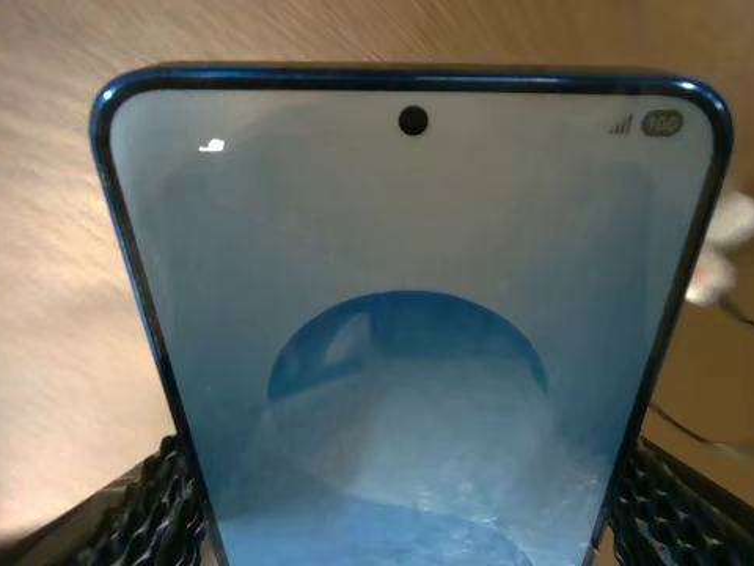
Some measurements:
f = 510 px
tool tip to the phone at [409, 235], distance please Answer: About 5.0 cm straight-line.
